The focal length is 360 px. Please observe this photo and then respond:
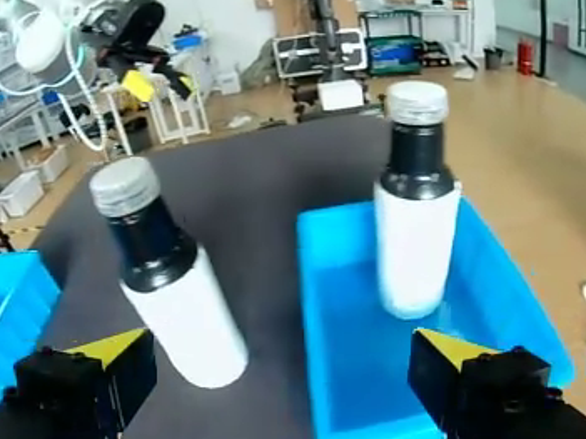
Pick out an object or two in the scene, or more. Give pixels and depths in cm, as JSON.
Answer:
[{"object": "bin bottle", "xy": [414, 231], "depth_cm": 24.4}, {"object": "table bottle", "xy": [174, 297], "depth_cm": 21.4}]

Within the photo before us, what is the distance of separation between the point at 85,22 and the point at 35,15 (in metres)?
0.309

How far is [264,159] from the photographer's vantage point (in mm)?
619

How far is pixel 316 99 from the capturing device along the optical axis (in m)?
2.837

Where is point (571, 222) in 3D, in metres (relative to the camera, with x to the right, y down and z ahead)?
(1.408, 0.026, 1.380)

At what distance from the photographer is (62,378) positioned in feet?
0.198

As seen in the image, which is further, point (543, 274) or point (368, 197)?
point (543, 274)

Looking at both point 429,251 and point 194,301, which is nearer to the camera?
point 194,301

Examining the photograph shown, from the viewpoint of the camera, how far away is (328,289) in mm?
352

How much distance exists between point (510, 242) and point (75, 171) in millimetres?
3317

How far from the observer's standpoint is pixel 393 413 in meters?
0.234

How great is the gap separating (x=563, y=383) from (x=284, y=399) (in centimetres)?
21.2

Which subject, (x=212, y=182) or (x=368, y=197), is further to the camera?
(x=212, y=182)

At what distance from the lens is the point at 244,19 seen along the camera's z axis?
3.632m

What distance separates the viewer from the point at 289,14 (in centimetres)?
341.5

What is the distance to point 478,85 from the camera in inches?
119.01

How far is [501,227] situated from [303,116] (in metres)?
1.571

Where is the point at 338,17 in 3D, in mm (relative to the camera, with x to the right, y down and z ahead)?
(443, -2003, 3078)
